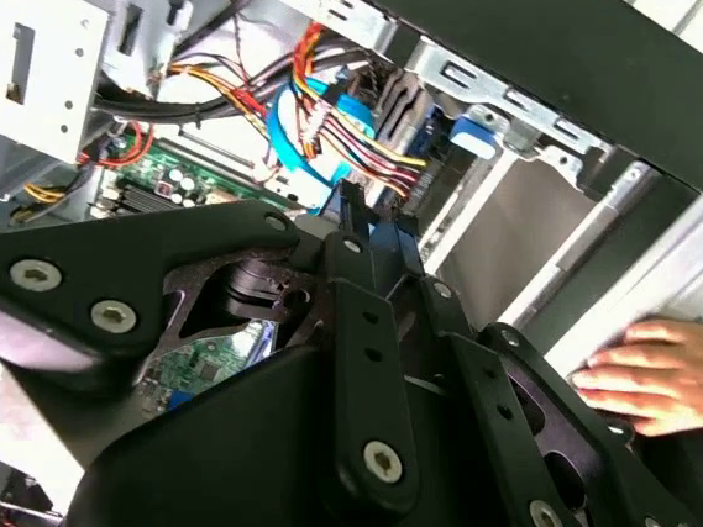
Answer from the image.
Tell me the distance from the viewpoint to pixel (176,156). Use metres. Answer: 0.338 metres or so.
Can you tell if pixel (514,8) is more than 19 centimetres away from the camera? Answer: no
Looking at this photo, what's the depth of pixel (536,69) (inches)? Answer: 6.3 inches.
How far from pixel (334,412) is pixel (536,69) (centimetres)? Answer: The distance is about 13.9 centimetres.
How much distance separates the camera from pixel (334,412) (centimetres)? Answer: 7.0 centimetres.
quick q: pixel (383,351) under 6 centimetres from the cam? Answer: no
